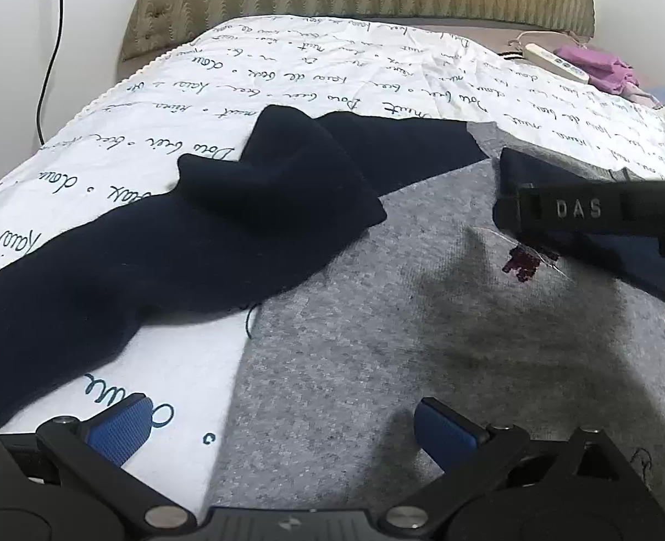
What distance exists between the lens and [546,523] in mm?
52

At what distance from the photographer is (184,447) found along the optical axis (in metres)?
0.143

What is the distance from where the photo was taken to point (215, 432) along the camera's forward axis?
0.149 meters

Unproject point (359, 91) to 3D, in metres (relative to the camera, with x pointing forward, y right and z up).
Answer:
(0.409, 0.032, 0.191)

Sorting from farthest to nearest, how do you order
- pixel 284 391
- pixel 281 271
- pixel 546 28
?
pixel 546 28, pixel 281 271, pixel 284 391

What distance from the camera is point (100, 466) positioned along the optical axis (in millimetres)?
66

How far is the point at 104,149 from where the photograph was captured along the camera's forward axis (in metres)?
0.294

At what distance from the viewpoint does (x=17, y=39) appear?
0.516 meters

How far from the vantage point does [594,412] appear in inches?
6.41

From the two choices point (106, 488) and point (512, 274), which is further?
point (512, 274)

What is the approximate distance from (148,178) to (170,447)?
198 mm

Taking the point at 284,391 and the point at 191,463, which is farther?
the point at 284,391

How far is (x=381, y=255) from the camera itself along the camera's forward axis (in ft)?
0.733

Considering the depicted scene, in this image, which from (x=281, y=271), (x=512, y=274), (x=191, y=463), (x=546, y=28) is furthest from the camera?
(x=546, y=28)

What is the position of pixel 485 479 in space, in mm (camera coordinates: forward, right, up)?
(70, 32, -41)

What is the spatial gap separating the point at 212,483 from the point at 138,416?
39mm

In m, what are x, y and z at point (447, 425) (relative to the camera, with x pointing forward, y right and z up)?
(0.114, 0.036, -0.045)

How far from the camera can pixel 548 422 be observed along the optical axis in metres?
0.159

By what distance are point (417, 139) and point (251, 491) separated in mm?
290

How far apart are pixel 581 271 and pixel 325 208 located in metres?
0.173

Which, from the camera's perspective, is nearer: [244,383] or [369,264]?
[244,383]

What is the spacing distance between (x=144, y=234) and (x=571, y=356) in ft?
0.782

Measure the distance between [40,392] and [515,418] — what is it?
0.710 ft
